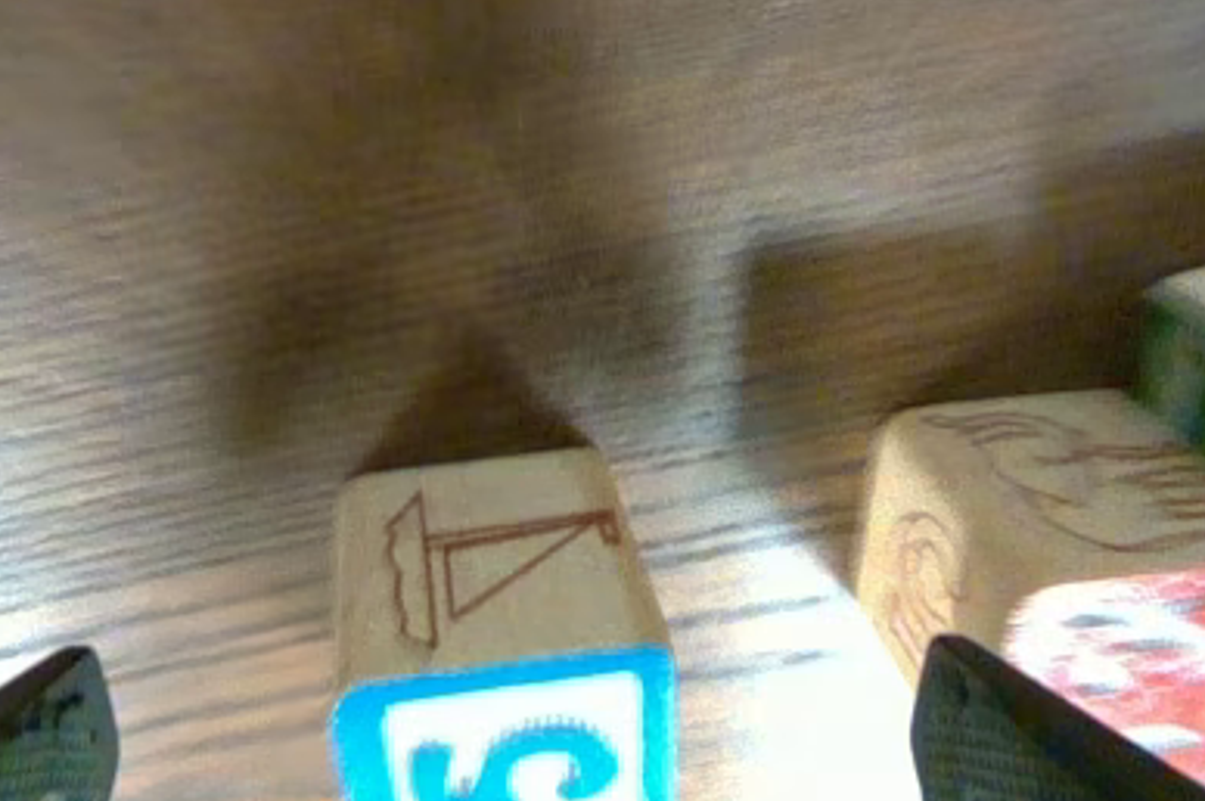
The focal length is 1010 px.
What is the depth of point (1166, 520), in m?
0.094
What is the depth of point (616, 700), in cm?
8.6
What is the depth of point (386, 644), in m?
0.086
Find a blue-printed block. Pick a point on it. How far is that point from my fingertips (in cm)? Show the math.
Where the fingertips would meet: pixel (511, 697), depth ≈ 9.5 cm
Blue-printed block: pixel (507, 759), depth ≈ 8.8 cm
Forward = object depth − fingertip depth = 8.8 − 9.5 = -0.7 cm
Right of the fingertips ≈ 0.0 cm
Down from the fingertips ≈ 0.3 cm
Distance = √(forward² + right² + down²) = √((-0.7)² + 0.0² + 0.3²) = 0.8 cm
